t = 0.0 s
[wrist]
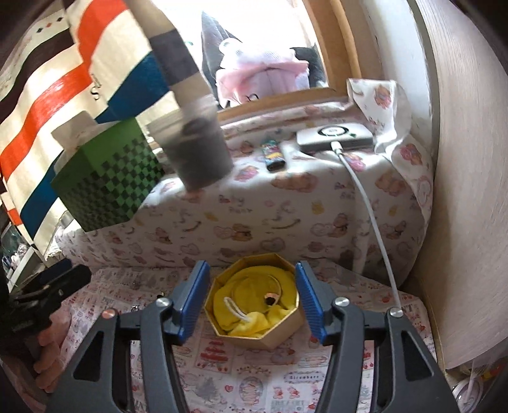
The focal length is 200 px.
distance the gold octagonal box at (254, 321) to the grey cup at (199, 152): 7.8 inches
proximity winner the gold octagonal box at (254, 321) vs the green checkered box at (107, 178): the gold octagonal box
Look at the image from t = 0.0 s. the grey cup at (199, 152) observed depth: 8.5 inches
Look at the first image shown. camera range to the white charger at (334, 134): 8.2 inches
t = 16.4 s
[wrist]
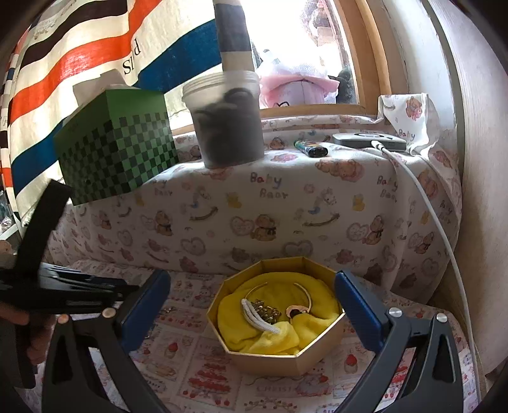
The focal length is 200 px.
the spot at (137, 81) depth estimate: 9.8 inches
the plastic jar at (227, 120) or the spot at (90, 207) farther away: the spot at (90, 207)
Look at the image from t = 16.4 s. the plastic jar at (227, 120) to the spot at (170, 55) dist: 6.0 inches
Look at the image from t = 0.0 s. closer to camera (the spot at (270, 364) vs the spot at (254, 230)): the spot at (270, 364)
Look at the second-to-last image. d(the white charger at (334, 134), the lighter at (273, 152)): 3.2 inches
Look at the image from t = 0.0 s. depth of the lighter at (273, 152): 9.2 inches
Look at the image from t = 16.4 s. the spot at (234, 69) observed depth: 6.7 inches
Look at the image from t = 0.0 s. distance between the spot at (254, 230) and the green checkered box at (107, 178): 8.6 inches
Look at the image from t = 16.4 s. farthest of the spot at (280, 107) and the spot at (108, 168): the spot at (280, 107)
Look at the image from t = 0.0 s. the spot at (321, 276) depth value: 10.0 inches
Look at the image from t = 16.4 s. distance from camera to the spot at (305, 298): 6.9 inches
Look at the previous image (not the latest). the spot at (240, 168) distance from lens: 9.7 inches
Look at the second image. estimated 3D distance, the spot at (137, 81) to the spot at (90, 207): 9.6 inches
